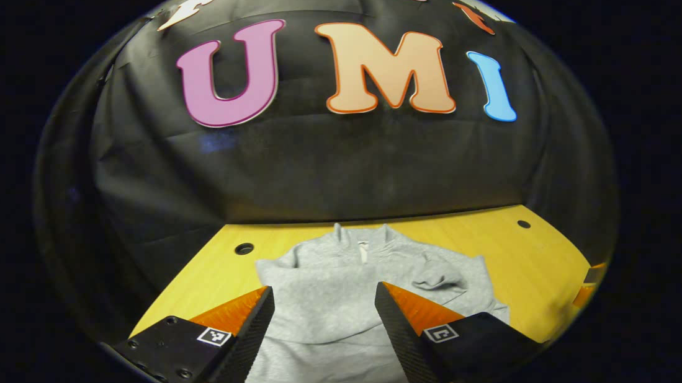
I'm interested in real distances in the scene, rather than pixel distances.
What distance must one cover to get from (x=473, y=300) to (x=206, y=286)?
1.657 ft

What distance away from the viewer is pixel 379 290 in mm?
139

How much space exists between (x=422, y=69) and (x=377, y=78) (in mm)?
136

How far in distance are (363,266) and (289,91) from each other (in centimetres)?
43.3

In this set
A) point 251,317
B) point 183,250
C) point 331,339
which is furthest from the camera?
point 183,250

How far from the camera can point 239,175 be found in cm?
46.5

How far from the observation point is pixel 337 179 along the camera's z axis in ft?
1.679

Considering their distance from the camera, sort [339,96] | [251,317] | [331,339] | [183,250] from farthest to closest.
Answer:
[183,250], [339,96], [331,339], [251,317]

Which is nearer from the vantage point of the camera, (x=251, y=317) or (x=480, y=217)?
(x=251, y=317)

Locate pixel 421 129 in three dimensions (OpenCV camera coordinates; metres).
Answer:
(0.209, -0.180, 0.459)

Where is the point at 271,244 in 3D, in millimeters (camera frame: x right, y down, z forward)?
(-171, 149, 453)

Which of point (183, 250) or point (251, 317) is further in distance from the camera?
point (183, 250)

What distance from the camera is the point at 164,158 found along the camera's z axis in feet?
1.286

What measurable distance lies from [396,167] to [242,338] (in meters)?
0.503

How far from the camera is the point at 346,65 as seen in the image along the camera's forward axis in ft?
1.239

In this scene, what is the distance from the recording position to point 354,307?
0.235 metres

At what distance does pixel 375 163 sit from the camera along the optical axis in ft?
1.639

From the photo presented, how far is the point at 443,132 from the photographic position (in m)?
0.455

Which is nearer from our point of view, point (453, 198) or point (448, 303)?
point (448, 303)

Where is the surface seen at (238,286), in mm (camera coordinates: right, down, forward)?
(-197, 211, 308)

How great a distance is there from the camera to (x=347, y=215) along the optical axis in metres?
0.555

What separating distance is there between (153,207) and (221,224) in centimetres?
24.6

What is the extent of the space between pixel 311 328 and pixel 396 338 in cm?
17.1
